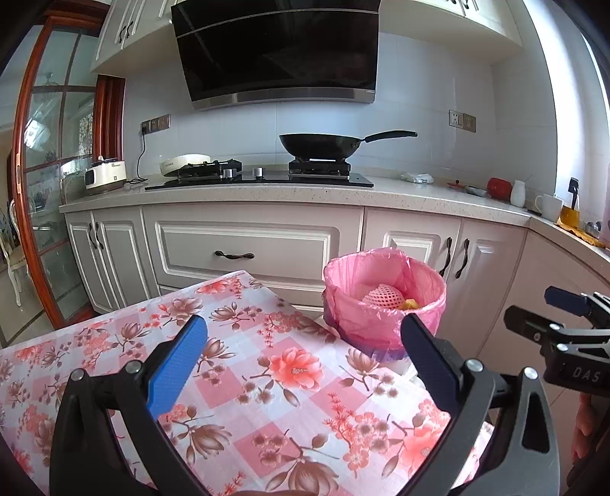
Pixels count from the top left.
Q1. With the surface at 310,380 as zero, what's the depth of the surface at 357,153? Use a full sentence.
A1. Along the optical axis, the surface at 357,153 is offset behind the surface at 310,380 by 75.9cm.

Q2. Please tell me the depth of the surface at 488,312 as seen from the camera. Use a full sentence.
A2. Measured from the camera, the surface at 488,312 is 64.7cm away.

Q3. Work out how far the surface at 272,324 is from the camera's viewpoint. Use a full sentence.
A3. The surface at 272,324 is at a depth of 39.7cm.

Q4. Please tell me the depth of the surface at 178,187 as seen from the camera. Use a full sentence.
A4. The range from the camera to the surface at 178,187 is 64.2cm.

Q5. How far is it from the surface at 386,220 over to the surface at 272,324? Use a full sentence.
A5. The vector from the surface at 386,220 to the surface at 272,324 has a length of 39.2cm.

